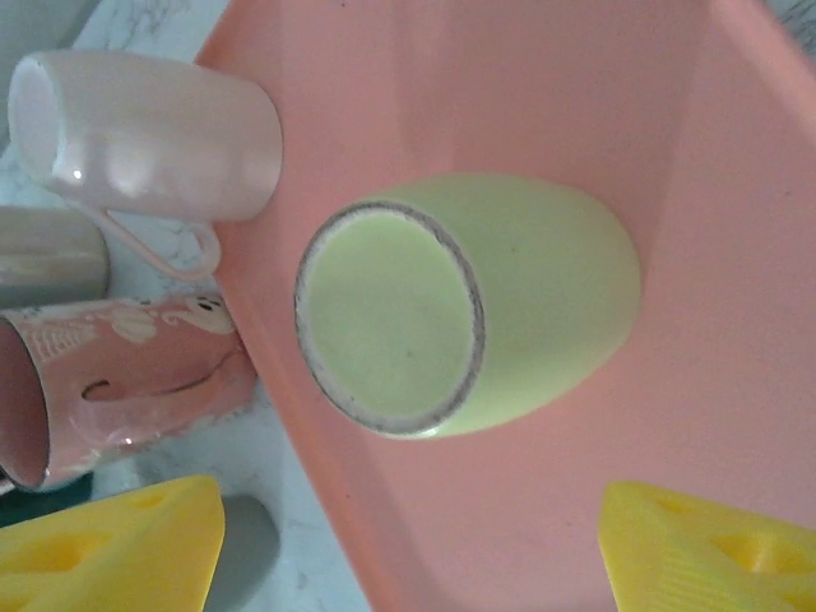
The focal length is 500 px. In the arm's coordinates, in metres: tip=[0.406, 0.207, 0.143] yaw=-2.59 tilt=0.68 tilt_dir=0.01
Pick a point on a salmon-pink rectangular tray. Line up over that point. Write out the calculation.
Salmon-pink rectangular tray: pixel (670, 107)
Where the gripper would land: (593, 376)
Offset right in the image ≈ 0.023 m
Offset up in the image ≈ 0.096 m
Image right, in the arm's axes = (cos(yaw), sin(yaw)) = (cos(-2.59), sin(-2.59)) = (-0.852, -0.524)
Image up, in the arm's axes = (-sin(yaw), cos(yaw)) = (0.524, -0.852)
Move = offset right * image right + offset up * image up = 0.023 * (-0.852, -0.524) + 0.096 * (0.524, -0.852) = (0.031, -0.094) m
Target = tip + move = (0.406, 0.207) + (0.031, -0.094) = (0.437, 0.113) m
Length of the move = sqrt(0.031^2 + (-0.094)^2) = 0.099 m
Lined up before moving (within 0.02 m)? 0.099 >= 0.02, so no
